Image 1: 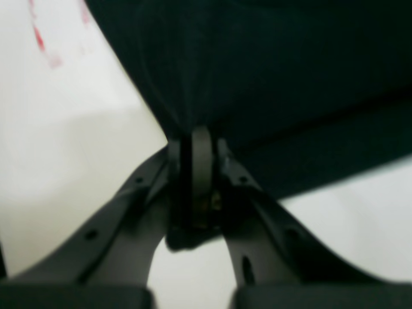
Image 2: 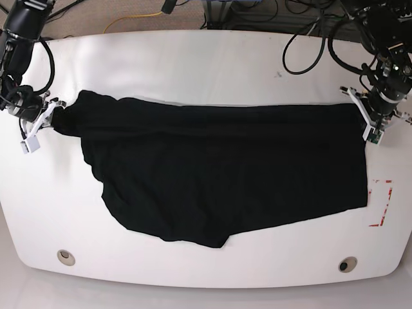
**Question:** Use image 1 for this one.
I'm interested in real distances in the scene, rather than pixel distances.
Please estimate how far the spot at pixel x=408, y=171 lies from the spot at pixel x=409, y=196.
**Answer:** 0.8 inches

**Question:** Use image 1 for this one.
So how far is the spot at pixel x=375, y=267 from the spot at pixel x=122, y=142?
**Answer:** 10.3 inches

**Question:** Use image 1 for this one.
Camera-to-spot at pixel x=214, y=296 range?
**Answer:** 9.3 inches

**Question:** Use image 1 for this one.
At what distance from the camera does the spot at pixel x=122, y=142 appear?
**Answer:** 10.1 inches

